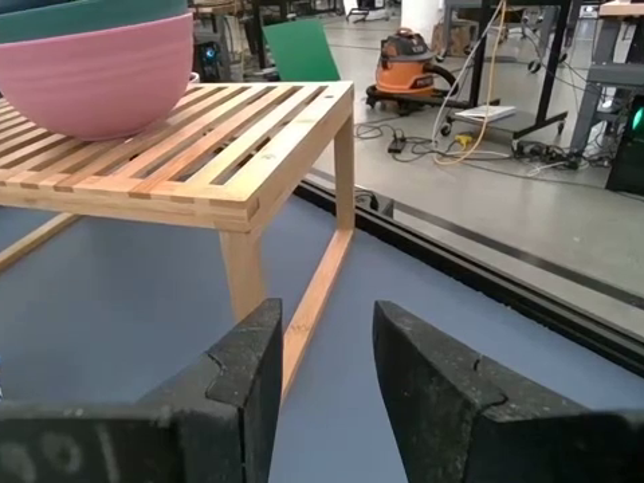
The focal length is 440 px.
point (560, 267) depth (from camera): 1684 millimetres
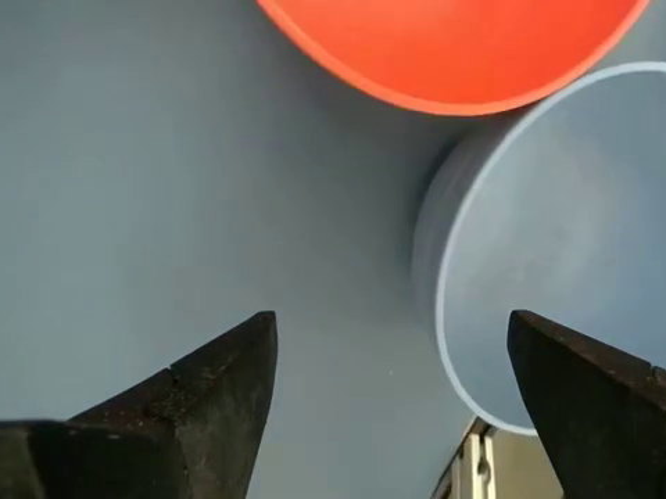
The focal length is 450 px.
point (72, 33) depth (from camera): 152 millimetres
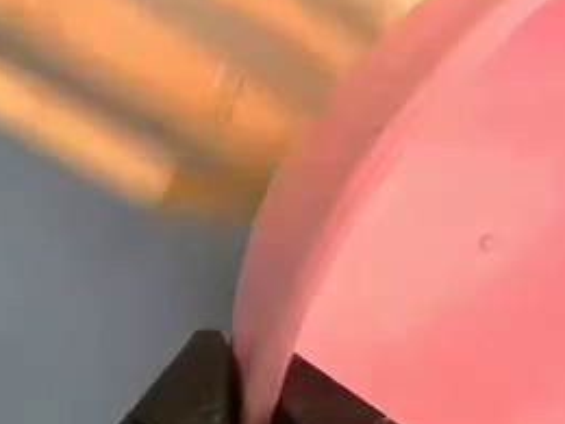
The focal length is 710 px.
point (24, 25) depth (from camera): 307 millimetres
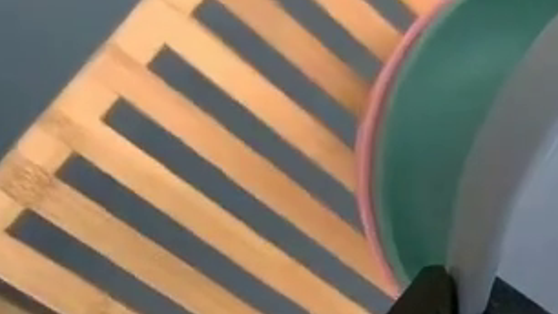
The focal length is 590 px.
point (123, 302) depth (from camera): 251 millimetres
